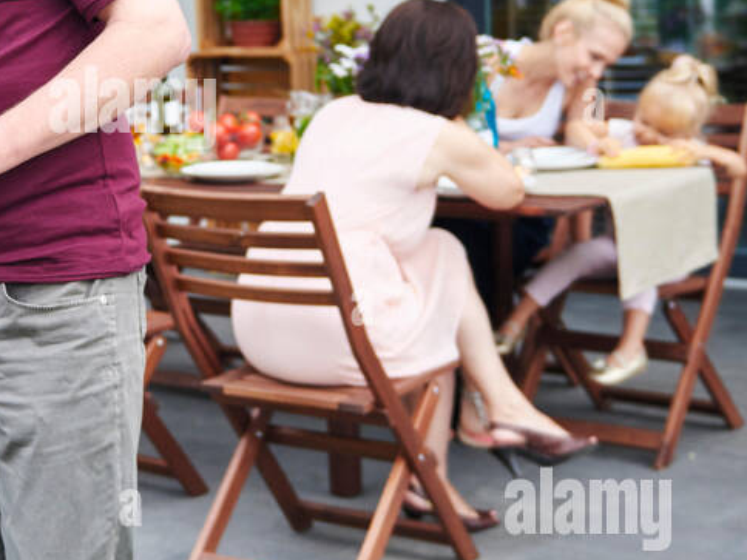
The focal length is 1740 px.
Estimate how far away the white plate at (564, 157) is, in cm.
502.0
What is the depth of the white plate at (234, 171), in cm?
498.4
